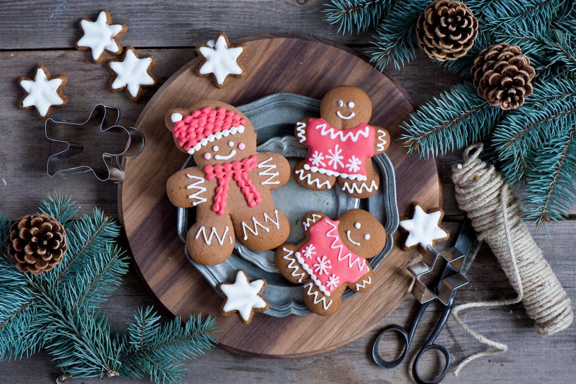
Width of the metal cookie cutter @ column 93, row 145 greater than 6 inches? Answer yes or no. no
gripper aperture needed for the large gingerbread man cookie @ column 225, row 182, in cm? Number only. 11.3
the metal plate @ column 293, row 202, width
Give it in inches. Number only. 8.4
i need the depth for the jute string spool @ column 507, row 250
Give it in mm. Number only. 485
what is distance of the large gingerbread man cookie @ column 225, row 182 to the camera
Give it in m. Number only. 0.454
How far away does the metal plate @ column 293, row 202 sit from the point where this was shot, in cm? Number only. 49.8
